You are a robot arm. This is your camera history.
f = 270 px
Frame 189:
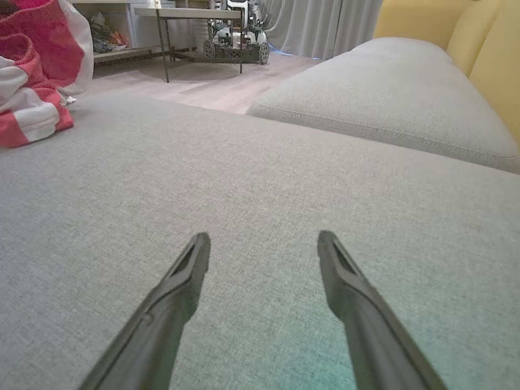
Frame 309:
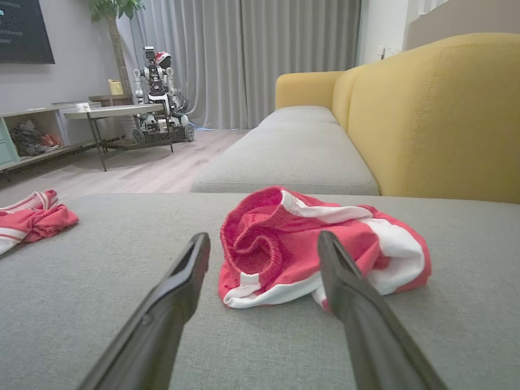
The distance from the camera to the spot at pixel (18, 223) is 41.3 cm.
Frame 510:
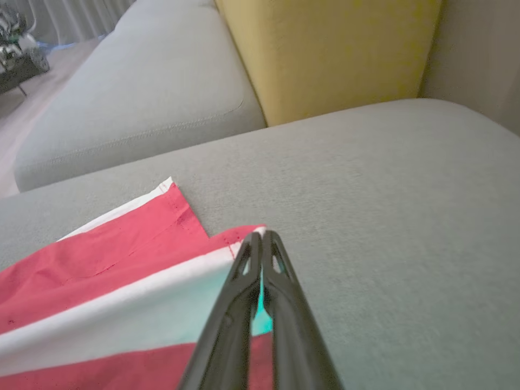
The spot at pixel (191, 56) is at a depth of 75.2 cm.
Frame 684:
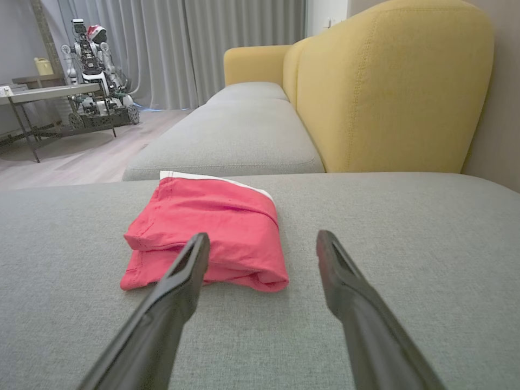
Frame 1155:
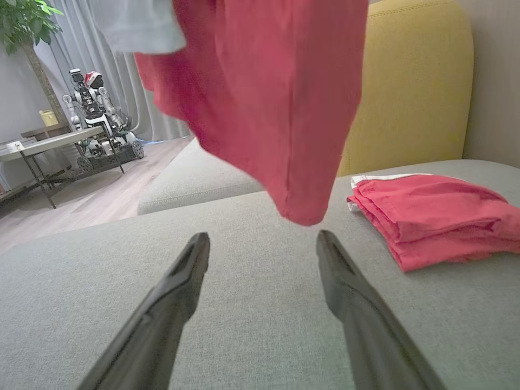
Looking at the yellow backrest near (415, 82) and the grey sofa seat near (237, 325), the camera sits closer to the grey sofa seat.
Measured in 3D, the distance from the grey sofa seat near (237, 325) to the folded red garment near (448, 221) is 23.3 cm.
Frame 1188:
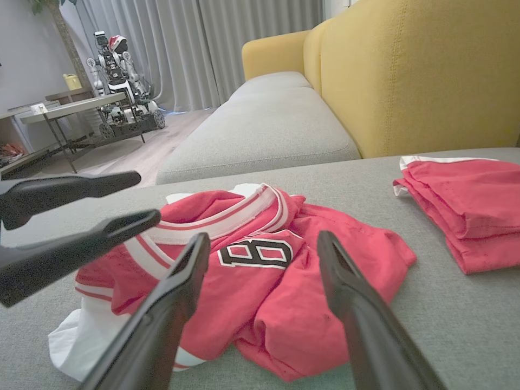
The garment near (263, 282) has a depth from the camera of 19.9 cm.
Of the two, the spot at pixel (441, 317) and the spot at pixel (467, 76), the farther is the spot at pixel (467, 76).
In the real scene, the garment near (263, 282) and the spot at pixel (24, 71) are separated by 363.2 cm, point to point.
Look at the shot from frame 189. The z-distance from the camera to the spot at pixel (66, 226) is 18.3 cm.
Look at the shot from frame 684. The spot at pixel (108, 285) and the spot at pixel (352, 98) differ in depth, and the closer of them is the spot at pixel (108, 285).
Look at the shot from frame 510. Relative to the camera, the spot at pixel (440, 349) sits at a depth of 16.8 cm.
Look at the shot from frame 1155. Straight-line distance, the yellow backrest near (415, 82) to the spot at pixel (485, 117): 18.5 cm.
